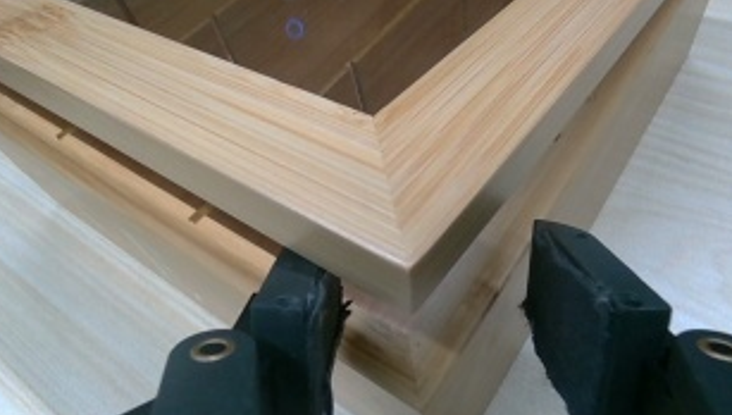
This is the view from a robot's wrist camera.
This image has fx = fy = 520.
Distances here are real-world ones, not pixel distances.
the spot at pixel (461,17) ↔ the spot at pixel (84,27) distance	14.1 centimeters.
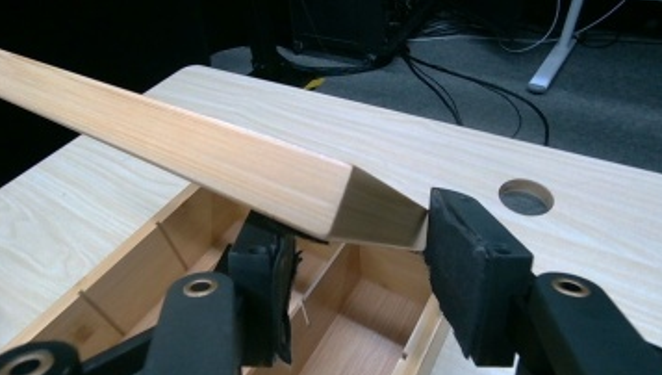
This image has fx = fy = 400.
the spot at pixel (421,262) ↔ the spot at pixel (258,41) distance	150.9 centimeters.
